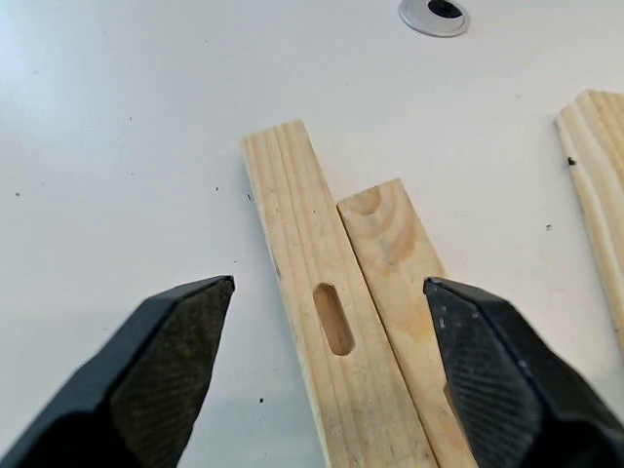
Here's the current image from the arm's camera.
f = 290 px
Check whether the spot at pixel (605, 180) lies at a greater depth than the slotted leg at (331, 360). Yes.
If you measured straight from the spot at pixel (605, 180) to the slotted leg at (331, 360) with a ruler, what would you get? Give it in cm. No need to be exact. 19 centimeters.
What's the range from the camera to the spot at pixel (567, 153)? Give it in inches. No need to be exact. 8 inches.
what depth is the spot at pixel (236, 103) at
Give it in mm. 197 millimeters.
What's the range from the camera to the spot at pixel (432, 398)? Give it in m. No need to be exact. 0.11 meters.
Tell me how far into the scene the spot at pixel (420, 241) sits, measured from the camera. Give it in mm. 139 millimeters.
